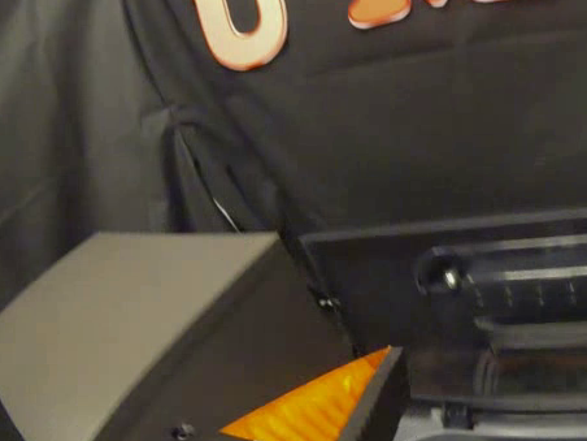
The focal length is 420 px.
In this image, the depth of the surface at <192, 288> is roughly 14 inches.
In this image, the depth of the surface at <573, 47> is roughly 18 inches.
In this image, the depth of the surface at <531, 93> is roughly 22 inches.
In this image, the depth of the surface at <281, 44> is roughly 32 inches.
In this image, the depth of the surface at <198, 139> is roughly 44 inches.
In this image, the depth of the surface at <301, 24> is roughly 30 inches.
